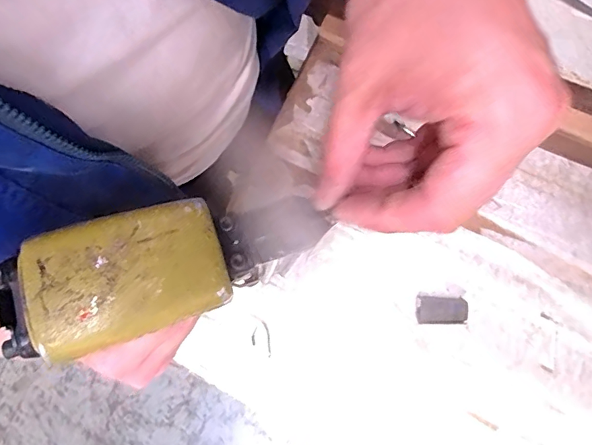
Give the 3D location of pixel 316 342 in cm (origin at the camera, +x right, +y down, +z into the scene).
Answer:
(1.7, 11.3, 44.8)

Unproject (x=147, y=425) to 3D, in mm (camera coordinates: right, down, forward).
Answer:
(-430, 578, 1326)

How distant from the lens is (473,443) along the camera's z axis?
430 mm

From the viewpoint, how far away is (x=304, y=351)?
447mm

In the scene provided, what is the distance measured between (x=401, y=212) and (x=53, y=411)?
1.494 m

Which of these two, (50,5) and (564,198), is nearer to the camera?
(50,5)

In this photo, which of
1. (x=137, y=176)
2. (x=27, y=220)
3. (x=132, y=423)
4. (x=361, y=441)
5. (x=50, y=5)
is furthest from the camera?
(x=132, y=423)

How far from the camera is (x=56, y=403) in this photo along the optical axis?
1.340m

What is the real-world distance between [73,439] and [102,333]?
1389mm

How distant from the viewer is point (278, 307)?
0.449 m

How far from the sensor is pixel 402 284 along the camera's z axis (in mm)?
450

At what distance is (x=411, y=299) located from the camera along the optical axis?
44.8 centimetres

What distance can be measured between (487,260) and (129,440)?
1241 mm

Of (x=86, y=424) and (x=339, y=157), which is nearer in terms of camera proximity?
(x=339, y=157)

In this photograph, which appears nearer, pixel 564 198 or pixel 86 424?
pixel 564 198

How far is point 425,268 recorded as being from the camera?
45.0 centimetres

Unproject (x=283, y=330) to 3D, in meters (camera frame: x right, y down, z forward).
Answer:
(-0.013, 0.103, 0.449)

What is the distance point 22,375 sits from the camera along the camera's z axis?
132.1 cm

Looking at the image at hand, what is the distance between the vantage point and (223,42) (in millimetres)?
312

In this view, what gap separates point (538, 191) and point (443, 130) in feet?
1.111

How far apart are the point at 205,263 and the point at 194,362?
0.873 ft

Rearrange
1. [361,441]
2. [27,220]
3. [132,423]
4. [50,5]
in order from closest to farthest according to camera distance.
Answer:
[50,5] → [27,220] → [361,441] → [132,423]

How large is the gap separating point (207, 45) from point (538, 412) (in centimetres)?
41.1
